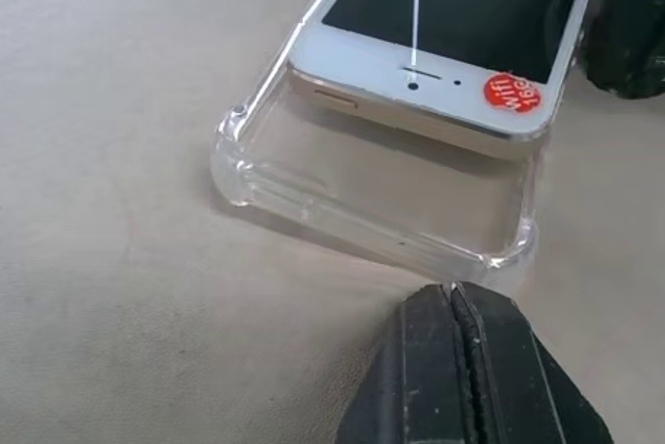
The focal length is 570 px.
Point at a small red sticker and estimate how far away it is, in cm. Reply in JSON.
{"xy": [506, 90], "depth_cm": 10.5}
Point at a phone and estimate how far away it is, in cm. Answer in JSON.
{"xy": [442, 35], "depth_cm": 11.4}
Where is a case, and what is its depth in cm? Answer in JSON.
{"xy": [429, 206], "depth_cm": 11.3}
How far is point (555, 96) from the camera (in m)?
0.10
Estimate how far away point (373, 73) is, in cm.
10.5
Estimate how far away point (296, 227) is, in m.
0.11
